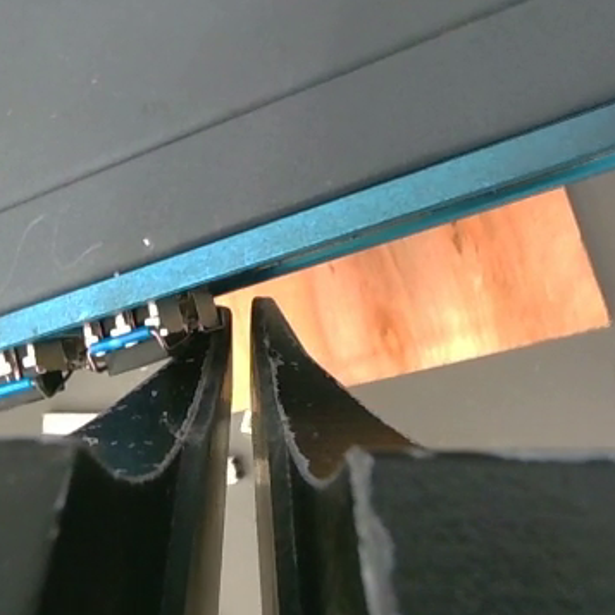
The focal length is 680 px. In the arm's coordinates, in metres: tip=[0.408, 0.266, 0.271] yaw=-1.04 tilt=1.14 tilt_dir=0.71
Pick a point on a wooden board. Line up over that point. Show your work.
Wooden board: pixel (500, 279)
Going straight down, the gripper lands at: (239, 309)
Offset right in the image ≈ 0.049 m
Offset up in the image ≈ 0.035 m
Image right, in the arm's axes = (cos(yaw), sin(yaw)) = (cos(-1.04), sin(-1.04)) = (0.506, -0.862)
Image up, in the arm's axes = (-sin(yaw), cos(yaw)) = (0.862, 0.506)
Move = offset right × image right + offset up × image up = 0.049 × (0.506, -0.862) + 0.035 × (0.862, 0.506) = (0.055, -0.025) m
New position = tip + move = (0.408, 0.266) + (0.055, -0.025) = (0.463, 0.241) m
Length of the move = √(0.055² + (-0.025)²) = 0.060 m
Lined up already (within 0.02 m)? 0.060 ≥ 0.02, so no
